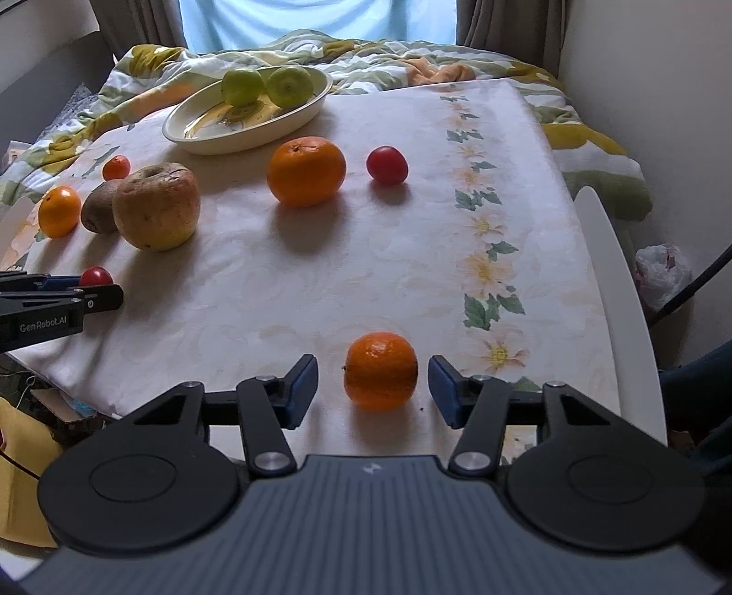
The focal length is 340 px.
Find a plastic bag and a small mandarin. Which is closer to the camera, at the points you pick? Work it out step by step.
Plastic bag: pixel (663, 275), depth ≈ 50.3 cm
Small mandarin: pixel (380, 370), depth ≈ 12.6 cm
Compare the depths: 12.6 < 50.3
Closer to the camera: small mandarin
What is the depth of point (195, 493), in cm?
4.3
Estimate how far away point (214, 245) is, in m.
0.23
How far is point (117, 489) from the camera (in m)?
0.04
